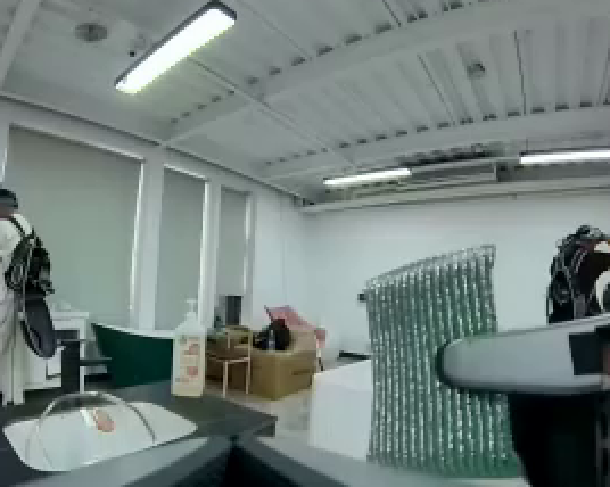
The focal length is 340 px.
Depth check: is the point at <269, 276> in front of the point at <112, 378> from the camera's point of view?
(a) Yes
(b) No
b
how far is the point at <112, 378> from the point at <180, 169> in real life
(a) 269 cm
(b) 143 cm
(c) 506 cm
a
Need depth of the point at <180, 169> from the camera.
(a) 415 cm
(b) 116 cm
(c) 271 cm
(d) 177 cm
a
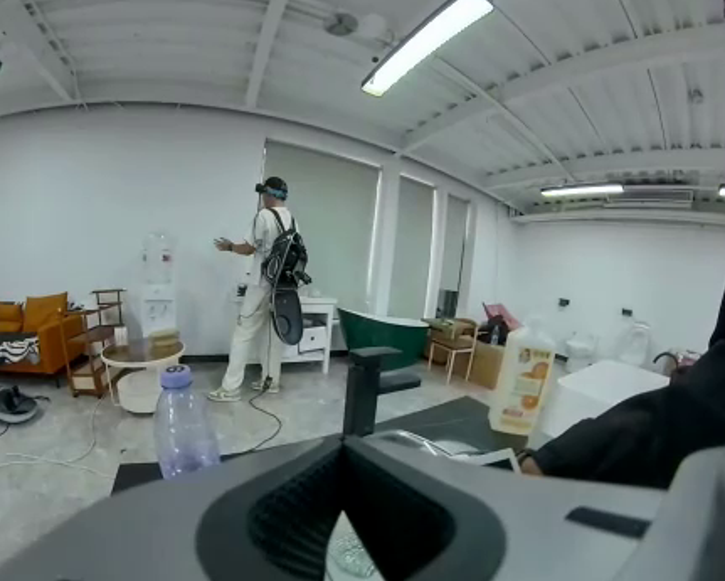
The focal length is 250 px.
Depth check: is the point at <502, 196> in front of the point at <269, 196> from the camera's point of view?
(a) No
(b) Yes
a
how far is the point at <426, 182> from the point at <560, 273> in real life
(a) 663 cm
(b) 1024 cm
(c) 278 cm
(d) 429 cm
c
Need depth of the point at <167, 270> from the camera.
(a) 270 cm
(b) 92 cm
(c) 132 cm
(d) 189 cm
d
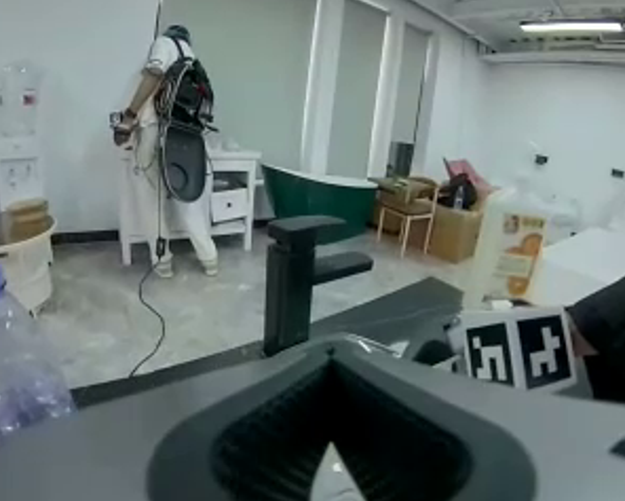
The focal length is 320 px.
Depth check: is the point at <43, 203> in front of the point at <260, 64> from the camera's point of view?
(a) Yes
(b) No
a
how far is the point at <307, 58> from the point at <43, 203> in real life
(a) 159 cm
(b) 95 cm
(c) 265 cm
c
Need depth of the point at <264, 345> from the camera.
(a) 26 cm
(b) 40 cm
b
